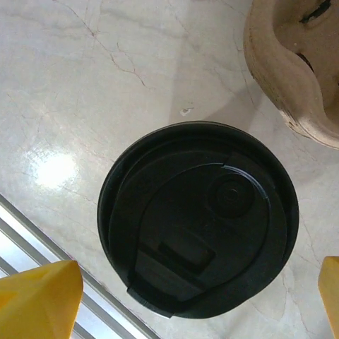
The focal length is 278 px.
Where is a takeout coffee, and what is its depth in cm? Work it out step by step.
Location: (198, 219)
Opposite edges: (113, 267), (282, 167)
Span in the image = √((282 − 113)² + (267 − 167)²) = 196 px
Real span ≈ 8.0 cm
Depth = focal length × real span ÷ span in the image = 278 × 8.0 ÷ 196 = 11.3 cm
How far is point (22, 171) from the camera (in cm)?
23.0
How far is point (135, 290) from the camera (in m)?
0.115
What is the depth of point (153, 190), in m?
0.105
